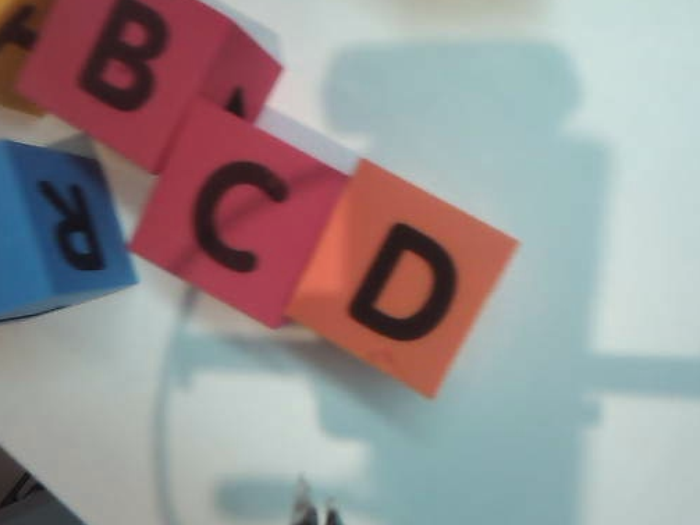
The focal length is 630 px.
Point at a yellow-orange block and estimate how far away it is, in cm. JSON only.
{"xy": [395, 284], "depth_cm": 17.7}
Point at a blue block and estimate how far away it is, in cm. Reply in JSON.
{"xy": [22, 231], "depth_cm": 19.1}
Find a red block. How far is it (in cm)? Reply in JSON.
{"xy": [130, 50], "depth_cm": 18.3}
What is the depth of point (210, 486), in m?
0.242
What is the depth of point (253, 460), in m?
0.239
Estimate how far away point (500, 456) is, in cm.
22.5
